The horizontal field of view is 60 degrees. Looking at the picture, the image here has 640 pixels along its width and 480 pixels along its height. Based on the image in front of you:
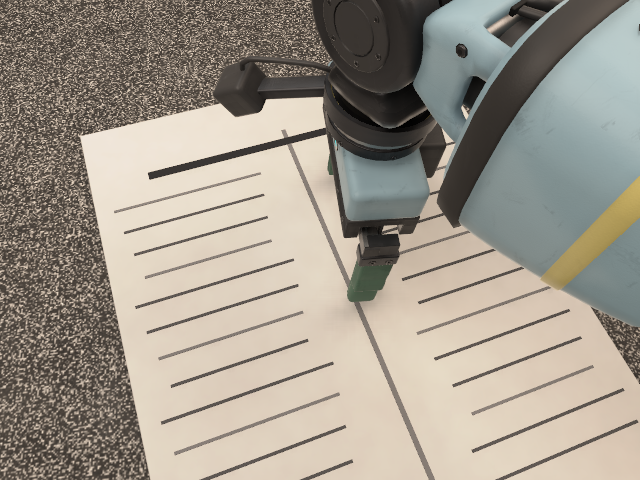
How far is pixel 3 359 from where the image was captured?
406 mm

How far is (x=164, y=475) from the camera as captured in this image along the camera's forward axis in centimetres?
37.0

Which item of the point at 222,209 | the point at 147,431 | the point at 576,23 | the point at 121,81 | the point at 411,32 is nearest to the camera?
the point at 576,23

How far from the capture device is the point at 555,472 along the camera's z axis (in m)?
0.38

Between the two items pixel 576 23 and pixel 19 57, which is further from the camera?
pixel 19 57

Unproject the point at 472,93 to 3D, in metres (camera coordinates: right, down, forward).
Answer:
(0.066, -0.063, 0.237)

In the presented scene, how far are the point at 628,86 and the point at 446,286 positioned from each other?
29.1cm

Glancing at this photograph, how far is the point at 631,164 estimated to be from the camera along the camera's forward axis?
0.17 m

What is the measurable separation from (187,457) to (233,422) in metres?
0.04

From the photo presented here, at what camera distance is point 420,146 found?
1.127 ft

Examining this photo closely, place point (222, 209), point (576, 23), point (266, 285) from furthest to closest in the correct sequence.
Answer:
point (222, 209) > point (266, 285) > point (576, 23)

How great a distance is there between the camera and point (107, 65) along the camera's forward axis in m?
0.55

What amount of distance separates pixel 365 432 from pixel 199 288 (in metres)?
0.17

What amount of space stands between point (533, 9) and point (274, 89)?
0.15 meters

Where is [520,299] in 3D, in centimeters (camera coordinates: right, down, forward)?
(16.3, 4.8, 44.7)

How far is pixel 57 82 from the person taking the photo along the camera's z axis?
0.54m

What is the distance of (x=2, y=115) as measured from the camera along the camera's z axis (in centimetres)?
51.5

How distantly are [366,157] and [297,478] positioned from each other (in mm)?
221

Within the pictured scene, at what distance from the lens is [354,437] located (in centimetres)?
38.8

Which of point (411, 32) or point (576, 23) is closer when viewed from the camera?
point (576, 23)

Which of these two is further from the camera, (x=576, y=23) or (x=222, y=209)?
(x=222, y=209)

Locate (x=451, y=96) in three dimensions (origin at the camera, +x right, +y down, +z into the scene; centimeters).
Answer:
(5.7, -6.2, 23.6)

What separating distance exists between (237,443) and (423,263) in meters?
0.20
